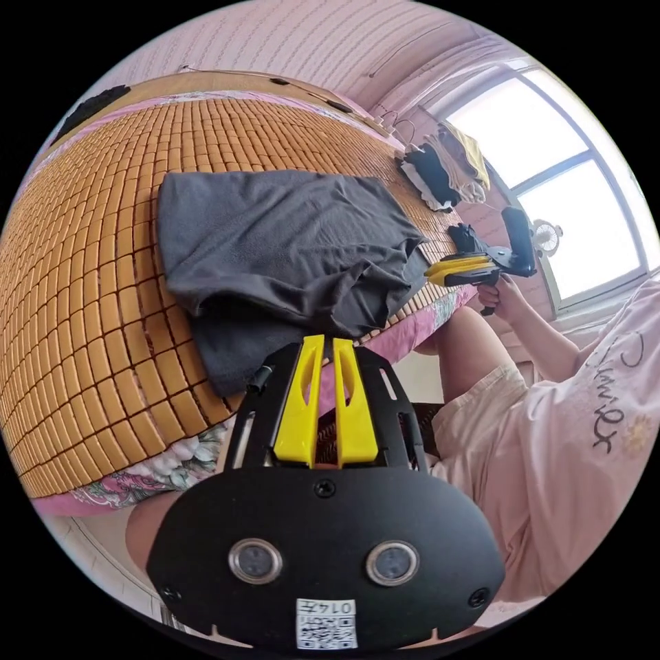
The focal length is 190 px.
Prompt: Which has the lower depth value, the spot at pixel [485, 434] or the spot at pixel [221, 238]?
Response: The spot at pixel [221, 238].

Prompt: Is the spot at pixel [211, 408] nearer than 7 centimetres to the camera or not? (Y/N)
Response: N.

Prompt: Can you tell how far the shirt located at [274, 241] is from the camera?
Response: Around 20.6 centimetres.

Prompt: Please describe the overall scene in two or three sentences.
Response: A dark gray garment lies on a bed covered with a mat of brown rectangular tiles, beneath which floral and pink fabric is visible. A person in a light-colored top with lettering sits beside the bed and holds a gripper with yellow fingers, while a similar gripper appears in the foreground. A bright window and a small pile of other fabric items can be seen in the background.

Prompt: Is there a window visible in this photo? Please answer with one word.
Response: Yes

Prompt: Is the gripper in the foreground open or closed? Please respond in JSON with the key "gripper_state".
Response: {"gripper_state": "closed"}

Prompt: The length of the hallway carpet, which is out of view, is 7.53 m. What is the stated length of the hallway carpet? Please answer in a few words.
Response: 7.53 m

